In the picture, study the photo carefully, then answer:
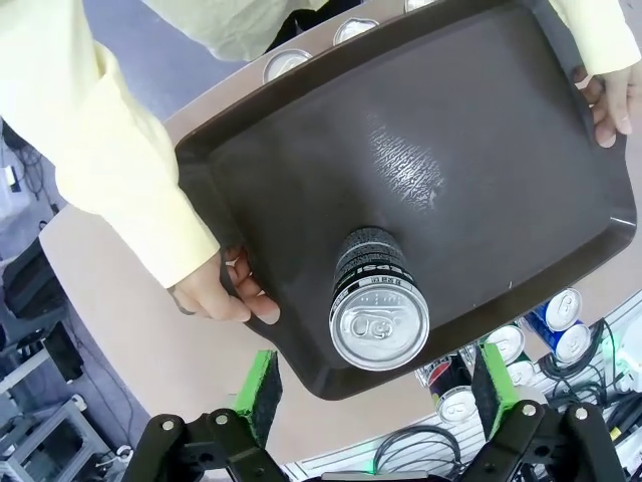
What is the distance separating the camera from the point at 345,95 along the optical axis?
0.286 metres

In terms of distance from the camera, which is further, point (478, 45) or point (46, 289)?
point (46, 289)

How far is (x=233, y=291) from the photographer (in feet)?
1.035

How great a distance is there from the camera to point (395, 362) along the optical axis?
191 mm

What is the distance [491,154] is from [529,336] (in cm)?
35.6

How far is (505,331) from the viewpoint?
348 mm

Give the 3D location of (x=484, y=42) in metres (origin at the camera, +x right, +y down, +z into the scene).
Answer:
(0.144, -0.177, 0.261)

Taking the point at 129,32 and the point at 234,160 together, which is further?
the point at 129,32

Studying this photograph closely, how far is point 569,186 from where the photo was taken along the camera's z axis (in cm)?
28.6

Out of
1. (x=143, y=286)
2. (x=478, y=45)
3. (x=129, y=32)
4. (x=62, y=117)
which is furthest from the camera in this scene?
(x=129, y=32)

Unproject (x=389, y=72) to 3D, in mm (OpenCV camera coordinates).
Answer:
(59, -144, 278)

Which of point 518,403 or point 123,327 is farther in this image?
point 123,327

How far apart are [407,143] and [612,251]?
23.2 centimetres

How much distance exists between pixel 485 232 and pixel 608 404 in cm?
79.5

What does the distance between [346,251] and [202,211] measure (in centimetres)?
12.9

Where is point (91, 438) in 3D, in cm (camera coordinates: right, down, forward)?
(-135.4, 114.9, 164.5)

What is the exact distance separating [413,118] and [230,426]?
10.61 inches

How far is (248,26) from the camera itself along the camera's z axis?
488mm

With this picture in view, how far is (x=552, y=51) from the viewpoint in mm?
254

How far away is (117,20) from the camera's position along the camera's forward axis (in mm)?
1184

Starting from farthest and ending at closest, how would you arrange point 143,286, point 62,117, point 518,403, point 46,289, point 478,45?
1. point 46,289
2. point 143,286
3. point 478,45
4. point 62,117
5. point 518,403

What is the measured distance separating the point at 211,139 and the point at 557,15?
0.327 metres

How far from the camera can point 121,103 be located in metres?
0.233
